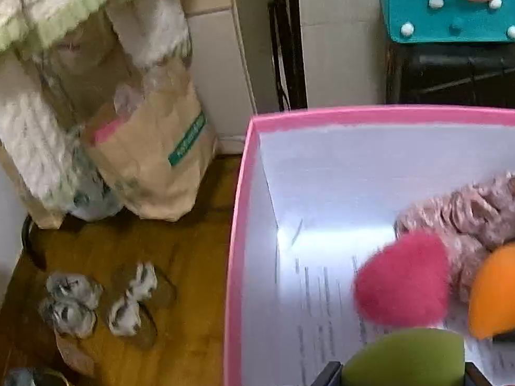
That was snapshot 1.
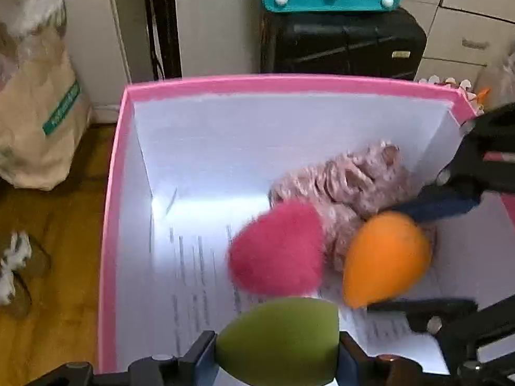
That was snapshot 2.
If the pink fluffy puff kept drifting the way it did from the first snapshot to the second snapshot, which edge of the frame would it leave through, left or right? Left.
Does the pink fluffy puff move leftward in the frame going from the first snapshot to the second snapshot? Yes.
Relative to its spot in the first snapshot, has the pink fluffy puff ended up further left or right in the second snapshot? Left.
